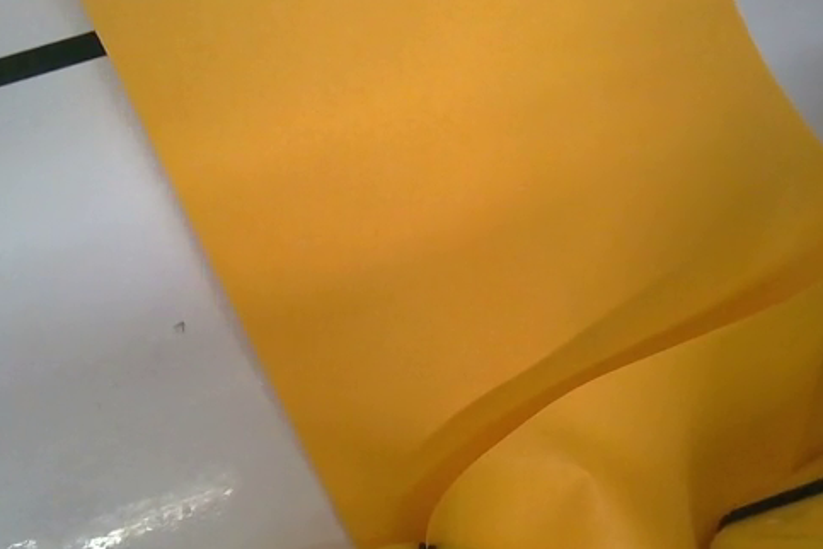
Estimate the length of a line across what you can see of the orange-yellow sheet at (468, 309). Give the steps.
True size ≈ 9.6 cm
Edges: (283, 402), (814, 137)
Size in pixels = sqrt((814 - 283)^2 + (402 - 137)^2) = 593 px
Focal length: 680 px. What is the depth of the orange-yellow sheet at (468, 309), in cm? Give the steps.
Distance from the camera = focal length * true size / size in pixels = 680 * 9.6 / 593 = 11.0 cm
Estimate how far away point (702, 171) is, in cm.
10.7
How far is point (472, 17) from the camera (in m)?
0.104
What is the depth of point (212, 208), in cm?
9.6
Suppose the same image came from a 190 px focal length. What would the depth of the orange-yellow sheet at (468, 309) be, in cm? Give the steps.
Distance from the camera = focal length * true size / size in pixels = 190 * 9.6 / 593 = 3.1 cm
